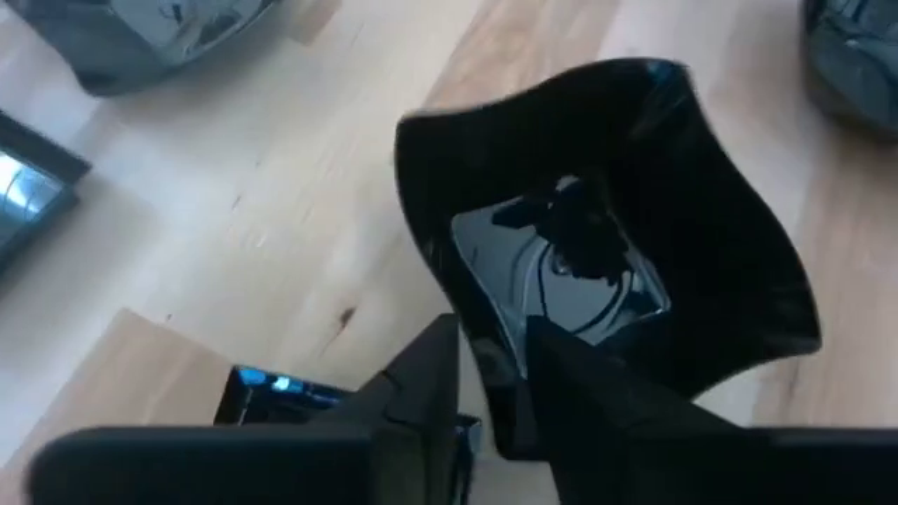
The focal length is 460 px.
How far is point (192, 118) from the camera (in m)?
0.145
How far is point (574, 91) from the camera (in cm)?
11.4
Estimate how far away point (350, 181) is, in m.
0.143
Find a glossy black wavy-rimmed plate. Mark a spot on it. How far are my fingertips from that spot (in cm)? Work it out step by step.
Where the fingertips would meet: pixel (493, 333), depth ≈ 10.9 cm
Glossy black wavy-rimmed plate: pixel (594, 225), depth ≈ 11.8 cm
Ahead = object depth - fingertip depth = 11.8 - 10.9 = 0.9 cm
Right of the fingertips ≈ 2.7 cm
Down from the fingertips ≈ -2.6 cm
Straight-line distance = sqrt(ahead^2 + right^2 + down^2) = sqrt(0.9^2 + 2.7^2 + (-2.6)^2) = 3.9 cm
